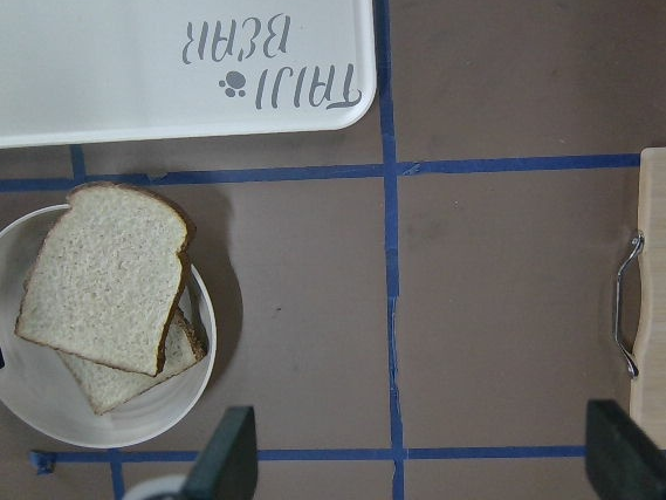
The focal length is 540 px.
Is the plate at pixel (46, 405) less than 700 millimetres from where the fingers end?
Yes.
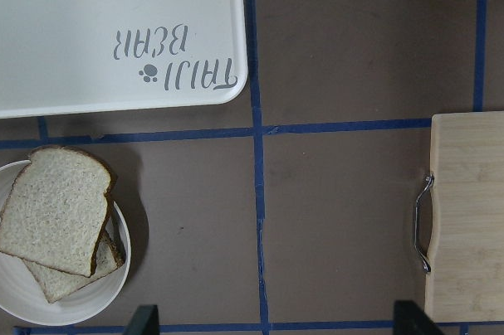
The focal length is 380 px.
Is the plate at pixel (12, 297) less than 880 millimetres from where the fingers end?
Yes.
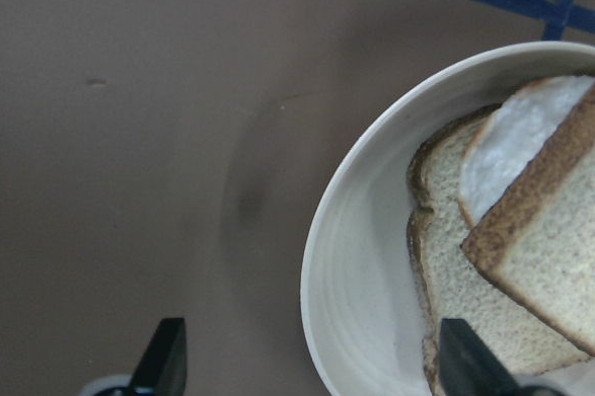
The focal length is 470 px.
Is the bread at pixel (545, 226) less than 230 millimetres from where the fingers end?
Yes.
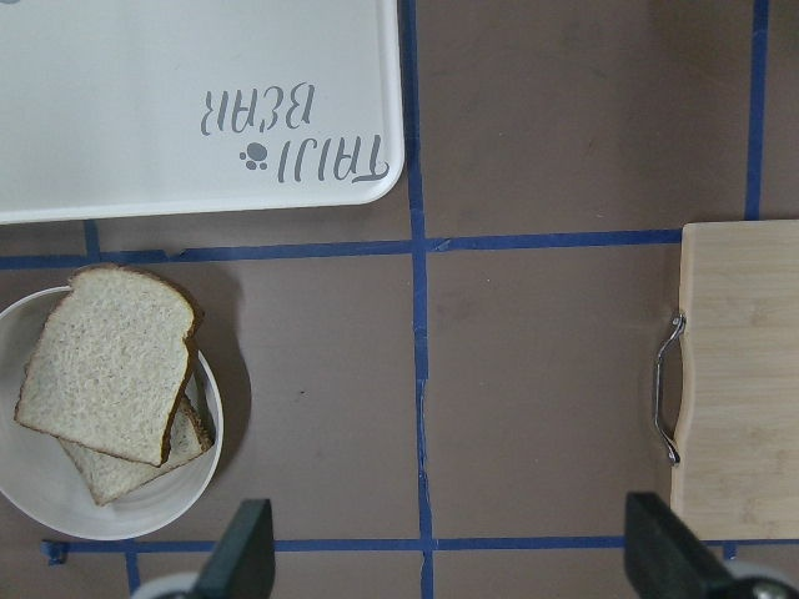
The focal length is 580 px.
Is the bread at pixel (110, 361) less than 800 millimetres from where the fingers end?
Yes.
